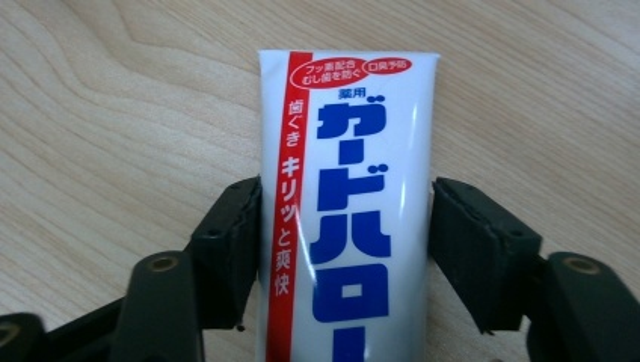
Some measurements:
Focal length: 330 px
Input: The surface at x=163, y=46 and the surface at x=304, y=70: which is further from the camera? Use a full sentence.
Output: Of the surface at x=163, y=46 and the surface at x=304, y=70, the more remote from the camera is the surface at x=163, y=46.
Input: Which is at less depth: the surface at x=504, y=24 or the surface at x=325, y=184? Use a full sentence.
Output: Of the surface at x=504, y=24 and the surface at x=325, y=184, the camera is closer to the surface at x=325, y=184.
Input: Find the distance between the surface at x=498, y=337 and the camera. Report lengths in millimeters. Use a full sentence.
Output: The distance between the lens and the surface at x=498, y=337 is 101 mm.
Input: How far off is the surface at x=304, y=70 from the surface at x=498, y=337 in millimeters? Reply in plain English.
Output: Straight-line distance, the surface at x=498, y=337 to the surface at x=304, y=70: 103 mm.
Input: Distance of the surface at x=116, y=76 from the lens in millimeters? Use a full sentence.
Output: Judging by eye, the surface at x=116, y=76 is 121 mm from the camera.
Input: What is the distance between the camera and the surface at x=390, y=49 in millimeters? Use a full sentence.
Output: The surface at x=390, y=49 appears at a camera distance of 122 mm.
